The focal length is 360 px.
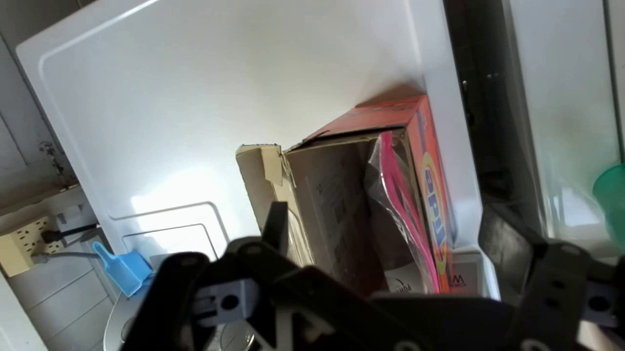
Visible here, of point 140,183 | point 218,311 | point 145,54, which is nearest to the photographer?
point 218,311

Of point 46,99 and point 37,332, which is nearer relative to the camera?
point 46,99

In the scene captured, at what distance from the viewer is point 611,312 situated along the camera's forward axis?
0.368ft

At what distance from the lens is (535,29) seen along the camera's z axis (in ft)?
1.30

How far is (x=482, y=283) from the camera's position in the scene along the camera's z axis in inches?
18.35

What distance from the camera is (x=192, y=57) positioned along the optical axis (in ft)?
1.79

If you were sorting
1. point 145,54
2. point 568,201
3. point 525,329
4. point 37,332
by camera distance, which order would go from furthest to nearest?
point 37,332 > point 145,54 > point 568,201 > point 525,329

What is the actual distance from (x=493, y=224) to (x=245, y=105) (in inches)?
17.88

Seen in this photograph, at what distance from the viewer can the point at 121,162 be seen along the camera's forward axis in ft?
2.19

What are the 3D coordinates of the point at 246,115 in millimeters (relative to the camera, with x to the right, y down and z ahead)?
(-104, -94, 549)

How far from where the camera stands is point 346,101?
1.605 feet

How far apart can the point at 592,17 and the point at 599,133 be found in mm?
127

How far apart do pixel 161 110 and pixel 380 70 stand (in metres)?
0.37

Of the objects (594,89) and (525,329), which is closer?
(525,329)

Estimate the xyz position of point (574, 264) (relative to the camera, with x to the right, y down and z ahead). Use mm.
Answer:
(78, 26, 108)

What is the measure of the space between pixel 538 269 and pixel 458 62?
40.1 cm

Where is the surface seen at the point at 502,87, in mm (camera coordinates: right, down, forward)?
(266, -128, 511)

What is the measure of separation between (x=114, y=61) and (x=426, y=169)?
1.750 feet

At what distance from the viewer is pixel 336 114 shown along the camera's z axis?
0.50 m

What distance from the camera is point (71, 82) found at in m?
0.64

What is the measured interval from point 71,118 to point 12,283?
0.37m

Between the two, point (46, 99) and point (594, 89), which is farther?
point (46, 99)

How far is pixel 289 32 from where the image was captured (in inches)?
19.05
